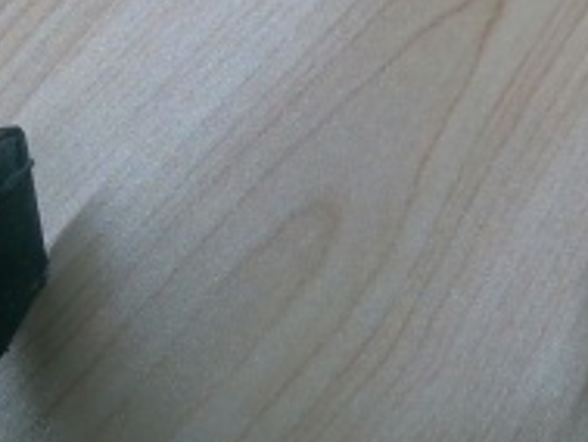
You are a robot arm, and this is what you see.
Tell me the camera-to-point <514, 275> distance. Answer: Roughly 9.5cm
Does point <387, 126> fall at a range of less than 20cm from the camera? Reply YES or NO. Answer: YES
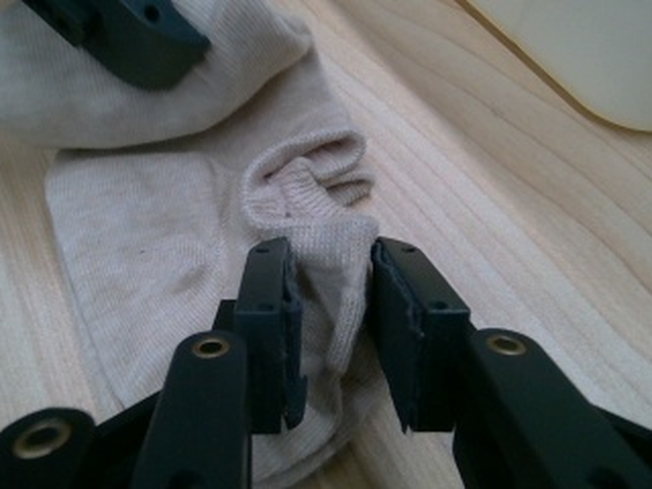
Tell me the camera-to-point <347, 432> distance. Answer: Roughly 9.9cm
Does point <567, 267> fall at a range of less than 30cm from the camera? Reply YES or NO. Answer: YES
